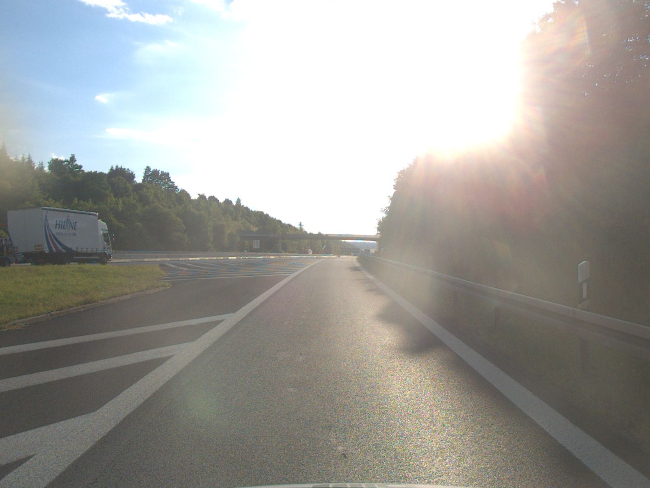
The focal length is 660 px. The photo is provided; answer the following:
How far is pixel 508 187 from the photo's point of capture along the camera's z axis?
27140mm

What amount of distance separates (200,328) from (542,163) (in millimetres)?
15279

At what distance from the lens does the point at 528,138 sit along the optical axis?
2594 cm

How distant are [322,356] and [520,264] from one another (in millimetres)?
13967

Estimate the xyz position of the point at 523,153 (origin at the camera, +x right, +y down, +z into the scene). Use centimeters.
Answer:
(776, -338, 2558)

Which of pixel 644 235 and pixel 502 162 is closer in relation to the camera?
pixel 644 235

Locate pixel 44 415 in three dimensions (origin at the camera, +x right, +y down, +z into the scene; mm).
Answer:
(-2429, 1408, 5703)

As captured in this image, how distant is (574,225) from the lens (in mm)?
20991

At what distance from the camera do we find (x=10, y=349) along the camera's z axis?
29.8 feet

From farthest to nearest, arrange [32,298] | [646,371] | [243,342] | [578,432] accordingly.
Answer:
[32,298] → [243,342] → [646,371] → [578,432]

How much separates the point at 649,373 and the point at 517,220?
20385 mm

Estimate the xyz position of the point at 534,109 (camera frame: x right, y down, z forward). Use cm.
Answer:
(795, -483, 2473)

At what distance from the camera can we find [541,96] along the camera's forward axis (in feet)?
77.0

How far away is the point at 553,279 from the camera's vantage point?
17269mm

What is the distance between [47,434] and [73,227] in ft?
144

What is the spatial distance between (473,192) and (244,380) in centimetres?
3266

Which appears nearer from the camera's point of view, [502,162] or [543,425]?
[543,425]

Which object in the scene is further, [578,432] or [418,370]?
[418,370]

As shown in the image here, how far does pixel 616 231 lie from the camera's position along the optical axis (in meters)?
18.2

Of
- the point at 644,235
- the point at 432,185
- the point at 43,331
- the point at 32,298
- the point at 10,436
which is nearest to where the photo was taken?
the point at 10,436

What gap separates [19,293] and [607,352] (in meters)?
13.2

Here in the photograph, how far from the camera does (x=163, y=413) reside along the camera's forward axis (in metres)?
5.82

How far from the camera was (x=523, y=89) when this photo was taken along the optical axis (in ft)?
86.0
